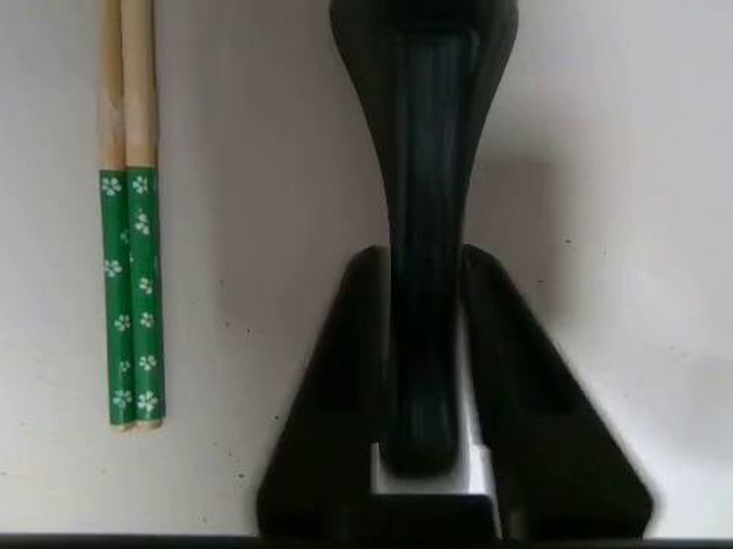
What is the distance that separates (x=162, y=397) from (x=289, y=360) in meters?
0.04

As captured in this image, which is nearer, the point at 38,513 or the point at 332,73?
the point at 332,73

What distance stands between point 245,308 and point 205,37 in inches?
3.29

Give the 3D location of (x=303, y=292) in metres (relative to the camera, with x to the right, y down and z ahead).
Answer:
(-0.020, 0.006, 0.164)

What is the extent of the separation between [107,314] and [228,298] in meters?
0.04

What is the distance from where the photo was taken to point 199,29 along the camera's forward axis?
5.68 inches

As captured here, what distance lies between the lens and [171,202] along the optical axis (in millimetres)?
158

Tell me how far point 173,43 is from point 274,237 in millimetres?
63

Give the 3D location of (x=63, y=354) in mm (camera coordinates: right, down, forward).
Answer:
(-103, 27, 171)

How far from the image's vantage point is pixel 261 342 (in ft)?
0.56

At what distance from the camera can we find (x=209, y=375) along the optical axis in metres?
0.17

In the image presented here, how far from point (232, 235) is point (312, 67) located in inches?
2.24

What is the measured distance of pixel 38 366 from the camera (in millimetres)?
173

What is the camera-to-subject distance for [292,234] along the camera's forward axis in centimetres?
15.7

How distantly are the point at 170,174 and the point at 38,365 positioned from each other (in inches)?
3.24

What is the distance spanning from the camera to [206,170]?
0.506 feet

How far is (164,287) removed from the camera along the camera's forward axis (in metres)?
0.17

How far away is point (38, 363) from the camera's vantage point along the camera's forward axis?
173 millimetres

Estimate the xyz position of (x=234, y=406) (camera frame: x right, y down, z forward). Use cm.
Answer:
(-4.6, 4.6, 17.6)
